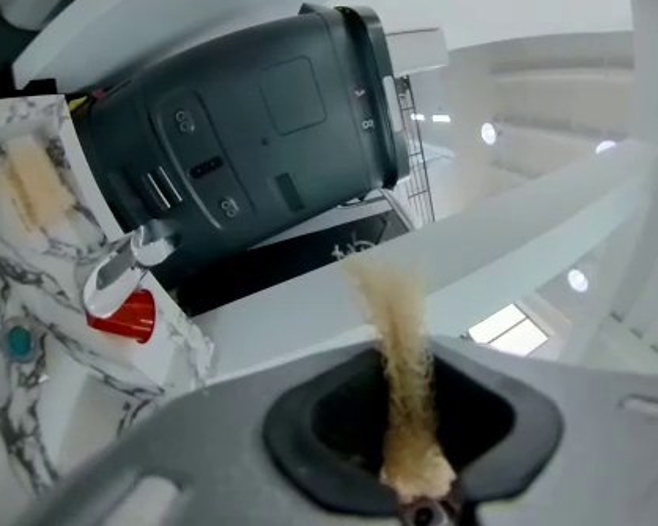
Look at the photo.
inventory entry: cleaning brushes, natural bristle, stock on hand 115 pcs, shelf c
Answer this for the image: the spot at pixel (x=433, y=378) closer to the camera than the spot at pixel (x=606, y=117)?
yes
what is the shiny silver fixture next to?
it's right next to a small red cup-like object.
Can you see whether the spot @ (x=400, y=356) or the spot at pixel (x=263, y=325) is farther from the camera?
the spot at pixel (x=263, y=325)
Need depth of the dark grey bin @ (x=260, y=128) from the camera.
52.6 centimeters
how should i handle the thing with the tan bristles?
hold it by the end away from the bristles so they don't get bent or crushed.
What's the camera depth reading for the spot at pixel (x=575, y=351)?
163.4 centimeters
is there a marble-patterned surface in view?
yes, there is
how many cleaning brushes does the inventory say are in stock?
the inventory lists 115 pcs in stock.
